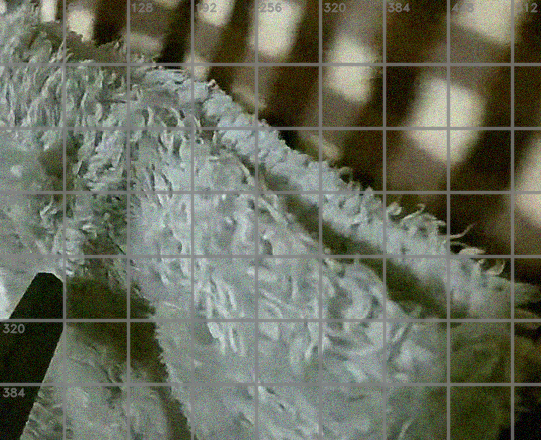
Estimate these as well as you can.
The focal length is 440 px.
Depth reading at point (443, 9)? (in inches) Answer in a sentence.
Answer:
In this image, the depth of point (443, 9) is roughly 2.7 inches.
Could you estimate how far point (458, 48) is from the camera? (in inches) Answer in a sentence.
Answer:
Point (458, 48) is at a depth of 2.7 inches.
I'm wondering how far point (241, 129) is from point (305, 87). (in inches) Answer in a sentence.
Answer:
Measured in 3D, the distance from point (305, 87) to point (241, 129) is 0.6 inches.
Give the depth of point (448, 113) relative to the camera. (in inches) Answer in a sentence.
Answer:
From where the picture was taken, point (448, 113) is about 2.9 inches away.
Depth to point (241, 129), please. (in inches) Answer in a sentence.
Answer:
The estimated depth of point (241, 129) from the camera is 3.7 inches.
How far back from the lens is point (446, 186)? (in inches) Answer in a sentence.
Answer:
The scene depth at point (446, 186) is 3.0 inches.
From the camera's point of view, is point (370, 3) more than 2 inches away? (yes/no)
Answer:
yes
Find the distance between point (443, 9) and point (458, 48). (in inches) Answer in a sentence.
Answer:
The Euclidean distance from point (443, 9) to point (458, 48) measures 0.3 inches.
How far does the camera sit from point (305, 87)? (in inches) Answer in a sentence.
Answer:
From the lens, point (305, 87) is about 3.5 inches away.
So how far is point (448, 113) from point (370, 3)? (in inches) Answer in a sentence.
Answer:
A string stretched from point (448, 113) to point (370, 3) would measure 1.0 inches.
